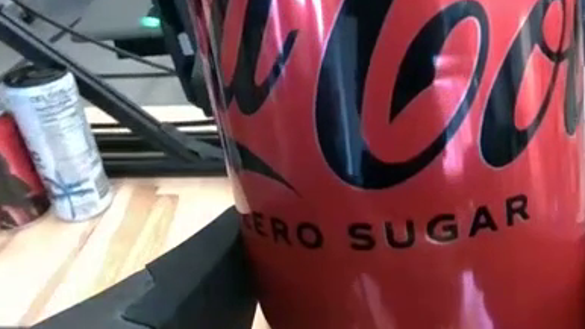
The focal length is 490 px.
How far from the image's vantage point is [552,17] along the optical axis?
65 millimetres

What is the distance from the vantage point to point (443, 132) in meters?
0.07

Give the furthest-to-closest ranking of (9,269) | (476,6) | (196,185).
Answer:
(196,185) → (9,269) → (476,6)

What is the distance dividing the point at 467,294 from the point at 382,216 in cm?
1.8

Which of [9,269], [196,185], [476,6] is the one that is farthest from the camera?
[196,185]

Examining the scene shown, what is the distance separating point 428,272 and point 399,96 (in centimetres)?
2.6

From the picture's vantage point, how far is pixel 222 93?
0.262 feet

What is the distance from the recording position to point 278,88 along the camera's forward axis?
71 mm

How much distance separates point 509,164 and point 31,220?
1.839ft

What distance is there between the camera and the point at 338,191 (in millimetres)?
71

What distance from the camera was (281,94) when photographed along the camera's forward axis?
0.233 ft

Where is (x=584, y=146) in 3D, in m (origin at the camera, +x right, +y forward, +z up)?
(0.048, 0.076, 0.003)

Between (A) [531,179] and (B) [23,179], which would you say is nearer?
(A) [531,179]

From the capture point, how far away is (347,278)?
74 mm

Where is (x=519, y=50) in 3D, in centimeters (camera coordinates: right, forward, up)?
(3.1, 6.4, 1.6)

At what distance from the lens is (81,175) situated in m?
0.52

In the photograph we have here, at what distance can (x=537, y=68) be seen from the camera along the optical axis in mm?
65

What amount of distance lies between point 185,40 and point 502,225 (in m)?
0.16

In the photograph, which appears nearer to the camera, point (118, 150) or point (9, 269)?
point (9, 269)

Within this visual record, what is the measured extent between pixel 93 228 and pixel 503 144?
528mm

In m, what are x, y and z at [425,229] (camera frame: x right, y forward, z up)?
(0.019, 0.069, -0.009)

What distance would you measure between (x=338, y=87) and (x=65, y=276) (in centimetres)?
47.7

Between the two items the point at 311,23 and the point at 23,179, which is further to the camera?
the point at 23,179
